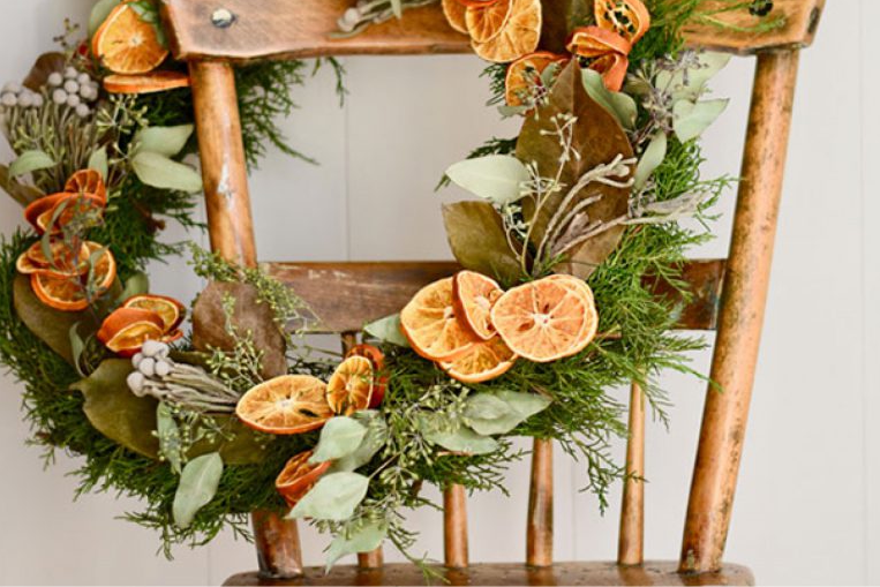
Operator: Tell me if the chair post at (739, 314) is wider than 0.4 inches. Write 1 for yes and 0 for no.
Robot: 1
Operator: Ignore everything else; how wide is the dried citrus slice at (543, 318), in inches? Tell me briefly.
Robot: Around 2.3 inches across.
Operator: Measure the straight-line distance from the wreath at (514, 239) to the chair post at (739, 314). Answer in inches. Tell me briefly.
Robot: approx 6.1 inches
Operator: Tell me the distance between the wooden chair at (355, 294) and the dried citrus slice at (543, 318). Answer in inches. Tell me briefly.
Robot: 5.1 inches
